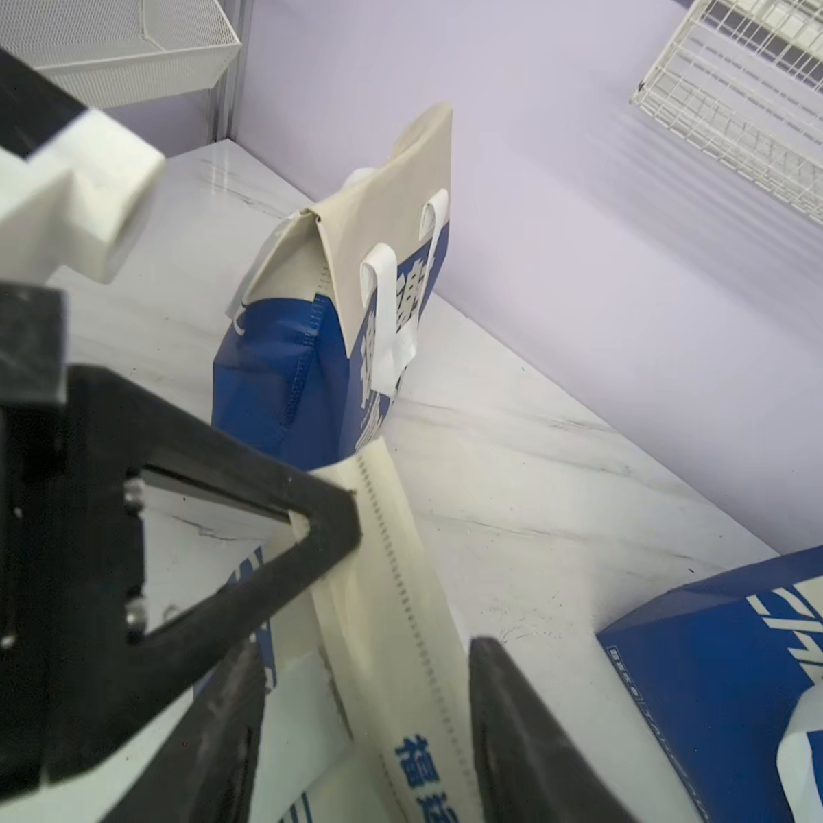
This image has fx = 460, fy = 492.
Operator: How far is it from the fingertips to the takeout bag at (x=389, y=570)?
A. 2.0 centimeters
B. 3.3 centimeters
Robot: B
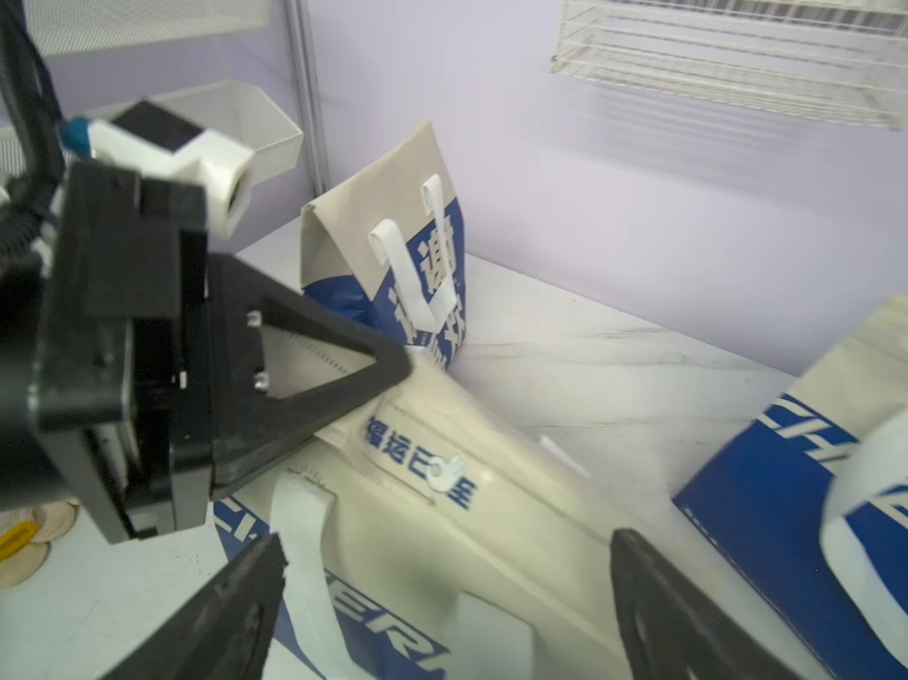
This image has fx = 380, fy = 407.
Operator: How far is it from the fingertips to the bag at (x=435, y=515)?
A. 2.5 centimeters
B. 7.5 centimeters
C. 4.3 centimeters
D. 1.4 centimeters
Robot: C
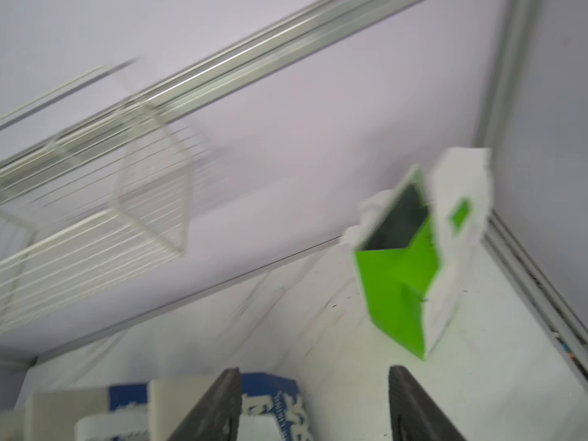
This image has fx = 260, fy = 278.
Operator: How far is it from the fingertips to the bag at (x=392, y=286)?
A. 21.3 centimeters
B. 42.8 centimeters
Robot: A
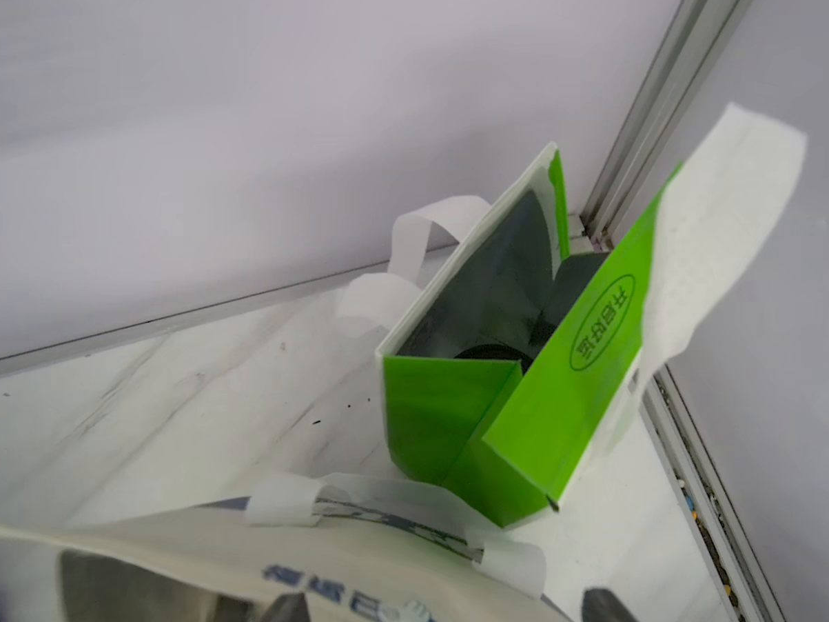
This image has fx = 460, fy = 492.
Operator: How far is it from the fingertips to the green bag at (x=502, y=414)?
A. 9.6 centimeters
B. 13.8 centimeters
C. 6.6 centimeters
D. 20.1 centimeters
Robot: C
